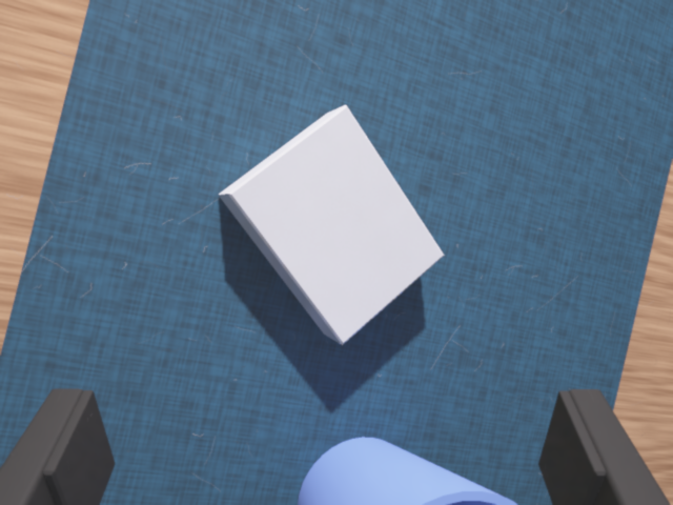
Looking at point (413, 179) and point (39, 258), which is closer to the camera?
point (39, 258)

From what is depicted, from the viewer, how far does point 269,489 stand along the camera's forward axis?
0.234 meters

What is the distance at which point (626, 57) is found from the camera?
0.930 ft

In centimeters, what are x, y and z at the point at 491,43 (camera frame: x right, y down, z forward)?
(6.8, -9.2, 25.6)

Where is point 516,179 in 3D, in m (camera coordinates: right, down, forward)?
(0.083, -0.033, 0.266)

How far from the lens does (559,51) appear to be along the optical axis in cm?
26.9

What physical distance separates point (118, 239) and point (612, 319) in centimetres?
23.6

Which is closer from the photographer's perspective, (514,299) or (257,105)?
(257,105)

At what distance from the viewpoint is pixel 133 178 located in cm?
20.8

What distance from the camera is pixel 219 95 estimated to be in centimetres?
21.6

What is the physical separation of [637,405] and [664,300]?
0.057 meters

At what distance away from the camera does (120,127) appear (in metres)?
0.205

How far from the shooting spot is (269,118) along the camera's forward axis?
0.224 m

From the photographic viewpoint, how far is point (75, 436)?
112mm

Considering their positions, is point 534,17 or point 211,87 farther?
point 534,17

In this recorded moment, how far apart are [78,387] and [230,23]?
143 mm

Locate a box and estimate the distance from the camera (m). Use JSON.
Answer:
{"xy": [333, 224], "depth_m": 0.213}

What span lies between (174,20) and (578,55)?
184 millimetres
